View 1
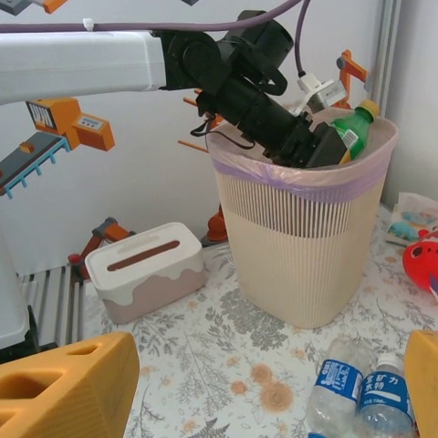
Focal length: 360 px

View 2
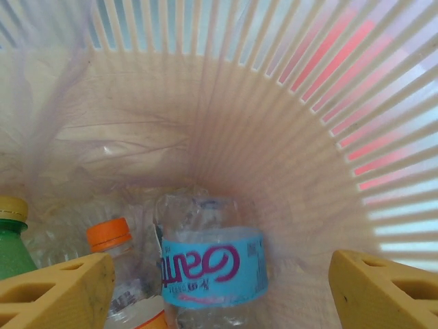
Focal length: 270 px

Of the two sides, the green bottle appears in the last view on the left.
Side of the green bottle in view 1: right.
